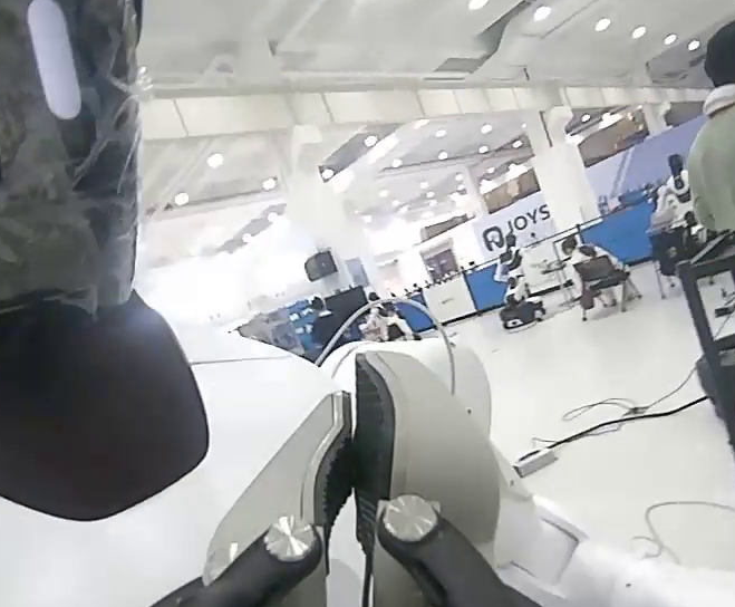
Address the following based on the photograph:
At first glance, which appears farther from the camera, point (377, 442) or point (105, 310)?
point (105, 310)

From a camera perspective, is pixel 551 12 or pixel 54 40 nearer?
pixel 54 40

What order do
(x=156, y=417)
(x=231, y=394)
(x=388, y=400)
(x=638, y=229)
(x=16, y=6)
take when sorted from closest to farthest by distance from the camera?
1. (x=388, y=400)
2. (x=16, y=6)
3. (x=156, y=417)
4. (x=231, y=394)
5. (x=638, y=229)

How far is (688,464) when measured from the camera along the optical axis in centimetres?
274.0

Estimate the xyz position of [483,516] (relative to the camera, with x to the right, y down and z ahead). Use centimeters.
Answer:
(2.4, 4.1, 10.1)

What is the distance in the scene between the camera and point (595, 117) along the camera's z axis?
6.769 m

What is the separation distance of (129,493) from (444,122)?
6.820 meters

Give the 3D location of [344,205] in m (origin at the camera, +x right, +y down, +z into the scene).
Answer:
(-0.210, -1.151, 6.521)

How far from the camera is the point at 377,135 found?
6.498 metres

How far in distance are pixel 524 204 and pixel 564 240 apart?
65.9cm

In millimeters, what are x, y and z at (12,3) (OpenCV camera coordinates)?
(-115, -99, 176)

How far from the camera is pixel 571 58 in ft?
22.264

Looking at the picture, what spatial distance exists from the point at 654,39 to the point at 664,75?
441 mm

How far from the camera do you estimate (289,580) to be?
7.5 centimetres

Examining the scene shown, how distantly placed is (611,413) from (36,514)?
4.079 m

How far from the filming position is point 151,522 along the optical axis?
0.633 ft

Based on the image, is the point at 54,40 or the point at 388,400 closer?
the point at 388,400

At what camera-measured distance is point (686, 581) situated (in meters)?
0.432

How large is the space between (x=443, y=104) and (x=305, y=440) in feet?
22.672

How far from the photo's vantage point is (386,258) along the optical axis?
667.0 cm

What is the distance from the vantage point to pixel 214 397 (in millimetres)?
260

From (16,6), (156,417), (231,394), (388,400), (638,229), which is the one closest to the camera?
(388,400)

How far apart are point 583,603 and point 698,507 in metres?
2.289
